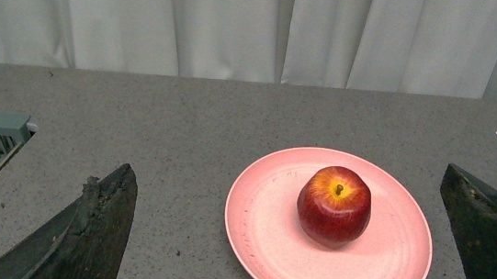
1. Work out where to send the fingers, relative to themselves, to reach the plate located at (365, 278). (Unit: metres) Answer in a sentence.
The gripper-frame move from the fingertips to the plate is 0.108 metres right, 0.273 metres down and 0.159 metres forward.
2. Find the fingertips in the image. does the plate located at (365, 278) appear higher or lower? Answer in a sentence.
In the image, the plate located at (365, 278) appears lower than the fingertips.
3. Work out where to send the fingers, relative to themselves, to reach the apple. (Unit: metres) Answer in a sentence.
The gripper-frame move from the fingertips to the apple is 0.075 metres right, 0.200 metres down and 0.195 metres forward.
